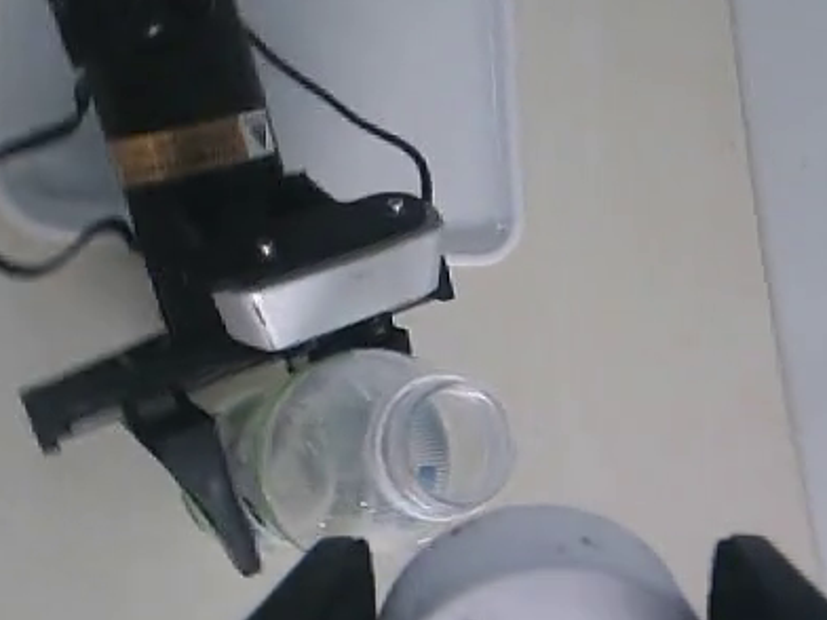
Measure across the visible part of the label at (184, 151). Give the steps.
Physical size ≈ 5.4 cm
Opposite edges: (116, 166), (273, 133)
Size in the image = √((273 − 116)² + (166 − 133)²) = 160 px
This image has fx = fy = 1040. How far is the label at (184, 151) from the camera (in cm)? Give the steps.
Depth = focal length × physical size / size in the image = 1040 × 5.4 / 160 = 35.1 cm
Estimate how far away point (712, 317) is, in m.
0.65
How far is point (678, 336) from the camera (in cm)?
63.3
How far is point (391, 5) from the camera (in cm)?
55.4
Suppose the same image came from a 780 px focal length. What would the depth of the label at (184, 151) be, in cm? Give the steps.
Depth = focal length × physical size / size in the image = 780 × 5.4 / 160 = 26.3 cm
